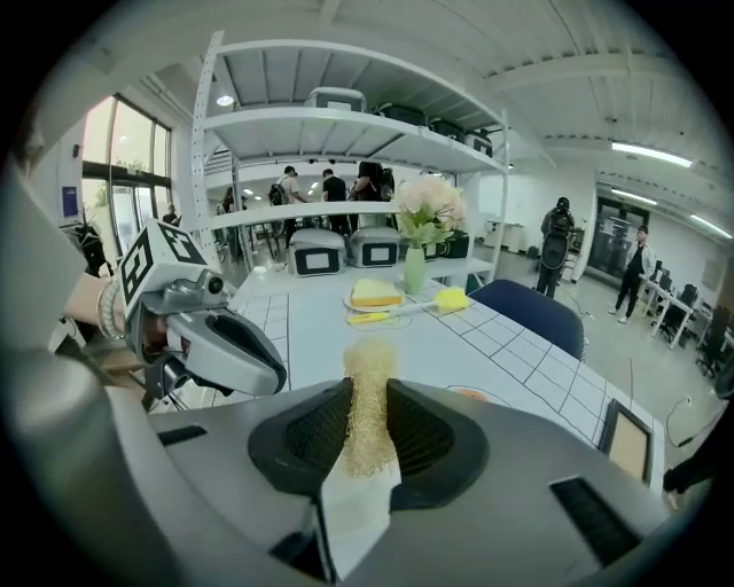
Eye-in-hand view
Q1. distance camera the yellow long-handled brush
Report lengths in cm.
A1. 37.6 centimetres

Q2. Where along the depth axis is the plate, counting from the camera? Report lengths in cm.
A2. 37.9 centimetres

